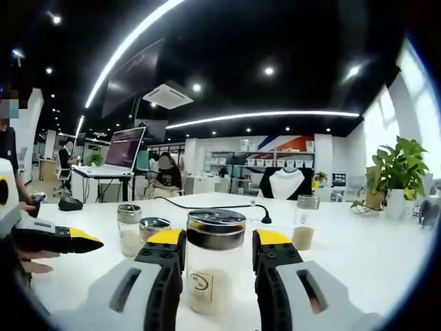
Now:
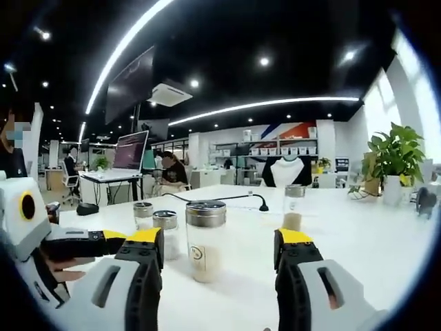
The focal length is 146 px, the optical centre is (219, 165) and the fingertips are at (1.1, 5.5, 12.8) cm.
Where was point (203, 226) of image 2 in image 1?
[213, 247]
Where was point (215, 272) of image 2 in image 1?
[222, 304]
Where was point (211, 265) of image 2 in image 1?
[219, 296]
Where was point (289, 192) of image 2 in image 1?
[302, 204]
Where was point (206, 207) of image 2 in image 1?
[219, 220]
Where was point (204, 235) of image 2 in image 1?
[213, 257]
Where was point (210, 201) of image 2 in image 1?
[215, 210]
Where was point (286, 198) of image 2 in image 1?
[297, 210]
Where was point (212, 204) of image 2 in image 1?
[226, 216]
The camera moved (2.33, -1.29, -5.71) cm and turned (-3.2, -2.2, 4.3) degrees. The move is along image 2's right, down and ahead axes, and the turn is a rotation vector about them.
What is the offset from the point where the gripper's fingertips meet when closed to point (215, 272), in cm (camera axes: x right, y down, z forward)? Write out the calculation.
Same point in image 1: (222, 304)
Lens distortion: too large to triangulate
Depth by eye ≈ 16.7 cm
Right of the camera ≈ -0.5 cm
Down from the camera ≈ 15.3 cm
Offset = (right, down, depth) - fingertips = (-0.5, 15.3, 16.7) - (1.1, 5.5, 12.8) = (-1.6, 9.8, 3.9) cm
Between the fingers? no
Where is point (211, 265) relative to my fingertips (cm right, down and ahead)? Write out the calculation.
Same point in image 1: (219, 296)
Lens distortion: too large to triangulate
Depth by eye ≈ 16.5 cm
Right of the camera ≈ -1.0 cm
Down from the camera ≈ 13.7 cm
Offset = (right, down, depth) - fingertips = (-1.0, 13.7, 16.5) - (1.1, 5.5, 12.8) = (-2.1, 8.2, 3.7) cm
Between the fingers? no
